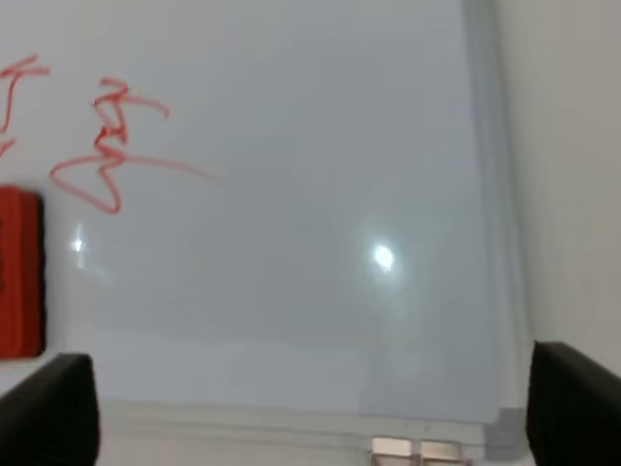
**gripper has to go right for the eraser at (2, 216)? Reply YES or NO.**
NO.

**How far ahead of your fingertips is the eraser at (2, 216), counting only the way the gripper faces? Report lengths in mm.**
252

